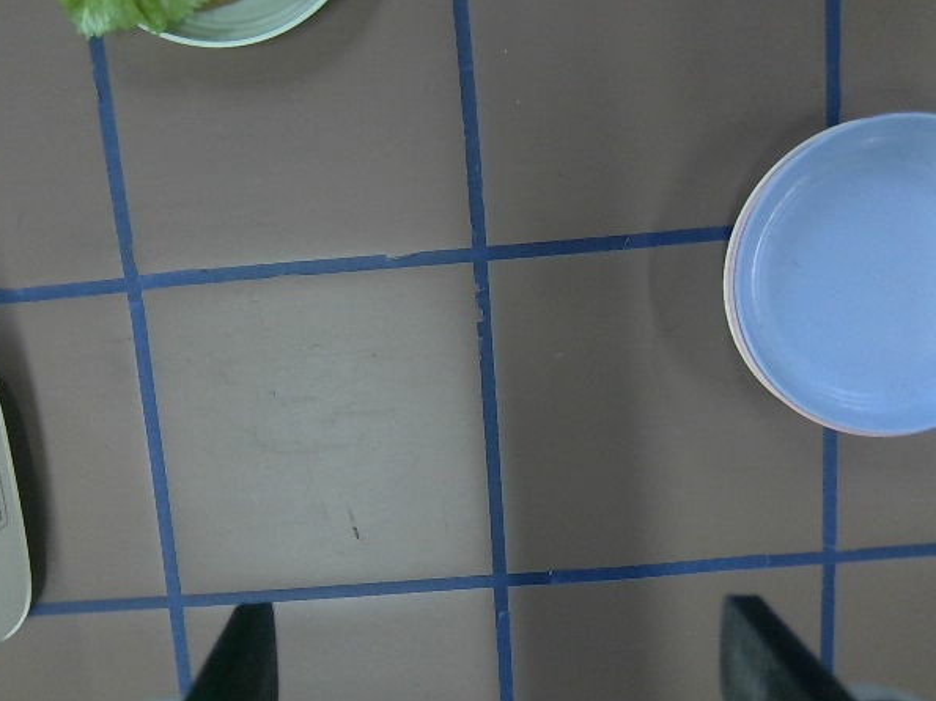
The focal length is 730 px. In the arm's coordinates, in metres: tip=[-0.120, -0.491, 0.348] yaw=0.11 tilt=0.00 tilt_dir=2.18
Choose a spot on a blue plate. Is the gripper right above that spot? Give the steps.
Blue plate: at (829, 286)
Going straight down, the gripper lands at: (459, 379)
Error right in the image ≈ 0.253 m
Error up in the image ≈ 0.060 m
Image right, in the arm's axes = (cos(yaw), sin(yaw)) = (cos(0.11), sin(0.11)) = (0.994, 0.110)
Image up, in the arm's axes = (-sin(yaw), cos(yaw)) = (-0.110, 0.994)
Move = error right · image right + error up · image up = 0.253 · (0.994, 0.110) + 0.060 · (-0.110, 0.994) = (0.245, 0.087) m
New position = tip + move = (-0.120, -0.491) + (0.245, 0.087) = (0.125, -0.404) m
Distance to move = √(0.245² + 0.087²) = 0.260 m
Lined up (within 0.02 m)? 0.260 ≥ 0.02, so no
